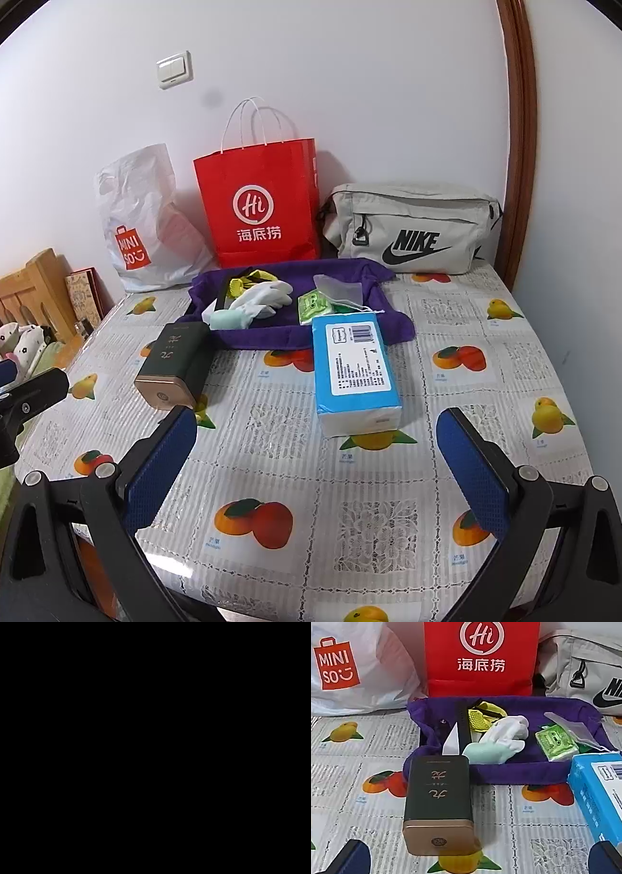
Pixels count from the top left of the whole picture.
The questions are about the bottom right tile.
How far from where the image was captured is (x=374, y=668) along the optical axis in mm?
493

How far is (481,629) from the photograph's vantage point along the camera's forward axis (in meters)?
0.522

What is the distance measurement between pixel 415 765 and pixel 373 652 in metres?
0.234

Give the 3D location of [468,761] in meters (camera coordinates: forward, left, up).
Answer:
(0.421, -0.004, -0.019)

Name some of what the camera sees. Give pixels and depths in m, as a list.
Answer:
- blue tissue pack [618,802]: 0.332 m
- red paper bag [482,636]: 0.530 m
- purple cloth [513,771]: 0.417 m
- dark green box [439,802]: 0.326 m
- grey Nike pouch [609,673]: 0.552 m
- white Miniso bag [344,641]: 0.448 m

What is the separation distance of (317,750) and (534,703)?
17.39 inches

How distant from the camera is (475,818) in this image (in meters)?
0.387

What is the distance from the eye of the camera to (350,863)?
9.1cm

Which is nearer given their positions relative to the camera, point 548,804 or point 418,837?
point 418,837

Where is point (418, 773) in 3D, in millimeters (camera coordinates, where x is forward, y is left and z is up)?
(364, 62, -33)

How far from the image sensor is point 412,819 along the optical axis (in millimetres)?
307

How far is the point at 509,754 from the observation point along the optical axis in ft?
1.350

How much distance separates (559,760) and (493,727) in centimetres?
11.9

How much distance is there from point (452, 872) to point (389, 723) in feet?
1.099

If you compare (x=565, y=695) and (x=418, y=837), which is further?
(x=565, y=695)

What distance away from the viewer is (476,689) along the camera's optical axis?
0.603 m

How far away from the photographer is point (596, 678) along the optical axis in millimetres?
560

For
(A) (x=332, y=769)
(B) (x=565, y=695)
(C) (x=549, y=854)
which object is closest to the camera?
(C) (x=549, y=854)
